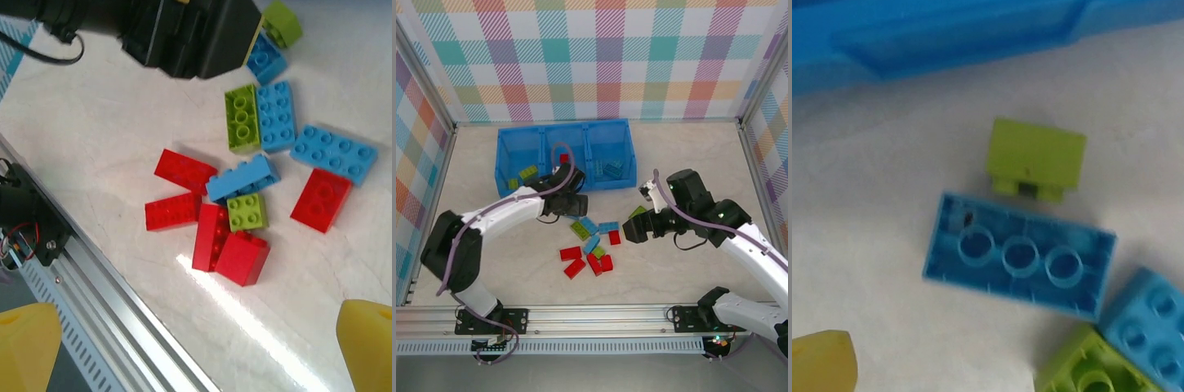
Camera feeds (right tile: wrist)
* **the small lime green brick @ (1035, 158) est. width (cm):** 3.2
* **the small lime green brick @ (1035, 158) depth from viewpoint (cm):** 14.3
